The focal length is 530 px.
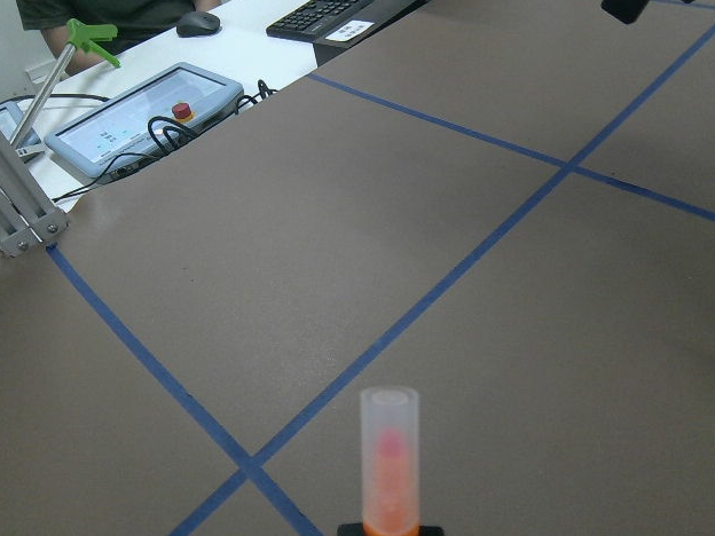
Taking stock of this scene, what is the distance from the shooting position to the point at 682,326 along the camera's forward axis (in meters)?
0.37

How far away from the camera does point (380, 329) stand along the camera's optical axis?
41.4cm

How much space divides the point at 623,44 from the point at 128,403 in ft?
2.26

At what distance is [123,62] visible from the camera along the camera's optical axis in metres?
1.15

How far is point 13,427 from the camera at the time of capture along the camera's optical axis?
40.3cm

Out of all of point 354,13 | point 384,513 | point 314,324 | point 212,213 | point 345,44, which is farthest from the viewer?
point 354,13

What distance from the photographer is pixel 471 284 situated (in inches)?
17.01

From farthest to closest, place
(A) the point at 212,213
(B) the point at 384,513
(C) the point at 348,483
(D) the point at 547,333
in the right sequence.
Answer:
(A) the point at 212,213 > (D) the point at 547,333 > (C) the point at 348,483 > (B) the point at 384,513

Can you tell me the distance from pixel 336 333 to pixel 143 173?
0.35 metres

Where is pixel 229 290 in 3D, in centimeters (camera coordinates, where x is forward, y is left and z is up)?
(47.0, 11.3, -2.0)

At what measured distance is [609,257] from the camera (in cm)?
43.0

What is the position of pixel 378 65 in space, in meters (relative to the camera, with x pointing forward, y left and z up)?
(0.726, -0.029, 0.276)

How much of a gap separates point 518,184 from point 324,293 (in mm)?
216

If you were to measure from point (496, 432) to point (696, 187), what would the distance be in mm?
302

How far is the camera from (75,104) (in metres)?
1.04

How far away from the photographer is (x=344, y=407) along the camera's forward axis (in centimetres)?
37.2

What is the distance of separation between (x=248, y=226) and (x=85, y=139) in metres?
0.52

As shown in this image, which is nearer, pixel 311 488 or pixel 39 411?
pixel 311 488

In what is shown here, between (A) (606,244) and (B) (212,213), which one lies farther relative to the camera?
(B) (212,213)

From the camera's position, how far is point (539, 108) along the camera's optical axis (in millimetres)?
595

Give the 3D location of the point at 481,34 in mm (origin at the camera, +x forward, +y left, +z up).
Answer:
(744, -173, 326)

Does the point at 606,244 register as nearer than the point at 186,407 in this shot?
No

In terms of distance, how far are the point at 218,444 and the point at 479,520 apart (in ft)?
0.59
